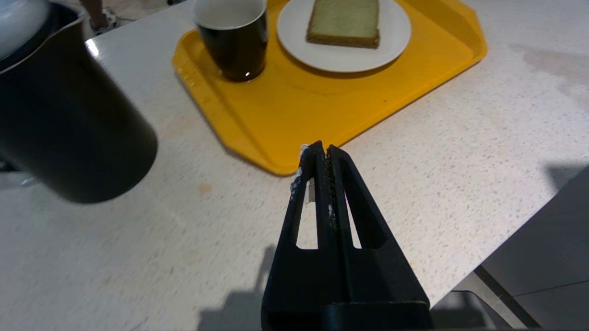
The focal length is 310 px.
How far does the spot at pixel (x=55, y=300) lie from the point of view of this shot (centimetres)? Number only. 30.6
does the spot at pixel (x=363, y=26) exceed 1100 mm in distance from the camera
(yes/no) no
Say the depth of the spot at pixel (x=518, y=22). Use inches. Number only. 20.0
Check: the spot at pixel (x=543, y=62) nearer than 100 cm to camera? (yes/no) yes
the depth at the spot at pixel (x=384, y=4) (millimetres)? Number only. 505
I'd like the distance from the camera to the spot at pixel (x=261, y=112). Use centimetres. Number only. 42.0
